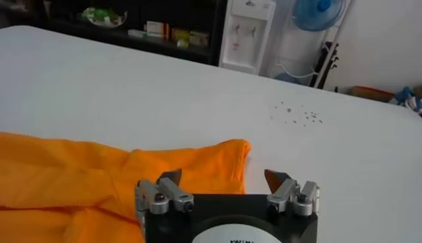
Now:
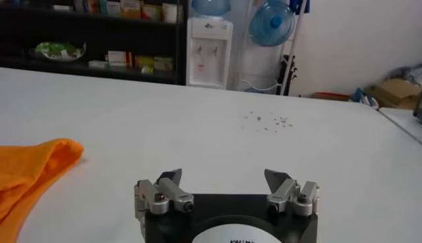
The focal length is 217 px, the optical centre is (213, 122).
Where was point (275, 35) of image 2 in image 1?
[321, 19]
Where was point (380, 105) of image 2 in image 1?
out of view
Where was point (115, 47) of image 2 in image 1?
[154, 17]
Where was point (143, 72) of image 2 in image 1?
[178, 45]
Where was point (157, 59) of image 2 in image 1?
[193, 34]
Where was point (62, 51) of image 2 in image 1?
[106, 18]
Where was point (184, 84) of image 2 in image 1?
[218, 63]
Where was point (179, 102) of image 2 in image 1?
[211, 84]
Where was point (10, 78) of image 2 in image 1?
[64, 43]
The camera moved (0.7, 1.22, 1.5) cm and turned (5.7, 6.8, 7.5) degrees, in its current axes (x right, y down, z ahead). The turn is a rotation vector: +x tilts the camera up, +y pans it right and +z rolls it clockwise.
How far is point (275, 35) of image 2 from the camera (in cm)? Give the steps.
In image 1: (321, 19)
Lens distortion: small
Without the rotation = (321, 19) rotated by (-5.7, -6.8, -7.5) degrees = (275, 38)
Parallax in y = 38 − 35 = 3 px, too small to triangulate
Depth by eye ≈ 134.8 cm
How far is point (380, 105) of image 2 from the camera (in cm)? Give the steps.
In image 1: out of view, so can't triangulate
Depth by eye ≈ 173.3 cm
